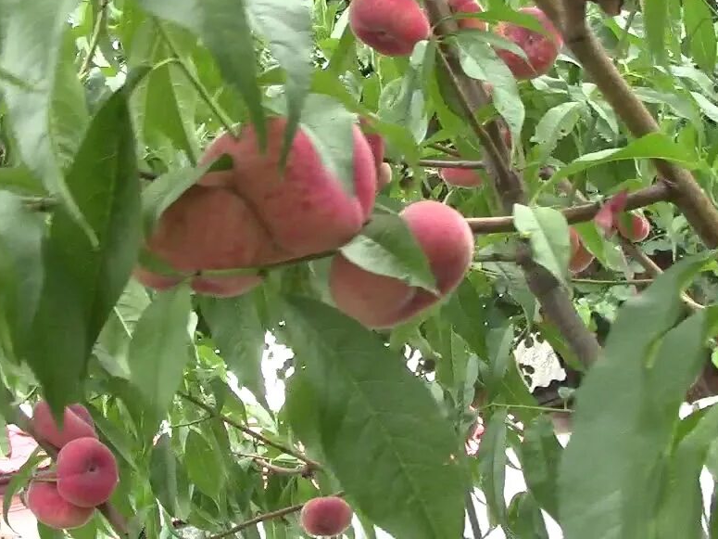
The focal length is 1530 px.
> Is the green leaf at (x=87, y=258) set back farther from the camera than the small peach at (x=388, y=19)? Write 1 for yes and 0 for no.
0
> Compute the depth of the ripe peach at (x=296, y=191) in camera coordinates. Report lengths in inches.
25.3 in.
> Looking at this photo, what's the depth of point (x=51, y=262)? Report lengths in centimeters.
Looks like 59.9 cm.
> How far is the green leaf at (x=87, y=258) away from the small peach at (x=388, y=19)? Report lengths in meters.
Roughly 0.409 m.
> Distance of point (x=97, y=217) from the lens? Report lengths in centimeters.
I'd say 59.3 cm.
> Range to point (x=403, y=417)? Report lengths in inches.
24.8 in or so.
